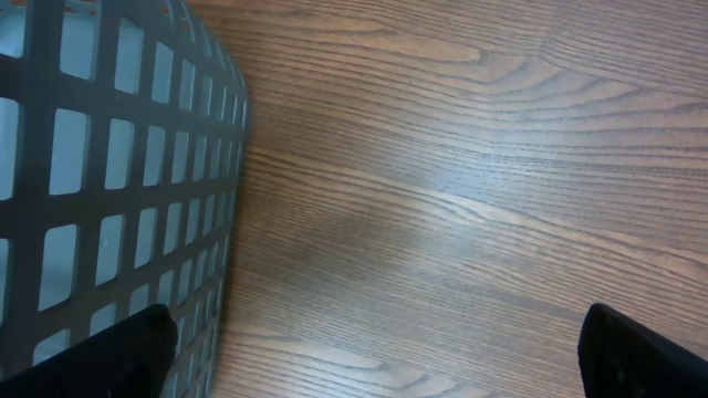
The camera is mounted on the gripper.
| pixel (584, 50) vs pixel (35, 64) farther | pixel (584, 50) |
| pixel (56, 67) vs pixel (520, 262) farther | pixel (520, 262) |
| pixel (496, 236) distance from lens (metres) | 0.310 |
| lens-to-pixel (291, 295) distance (metres) | 0.331 |
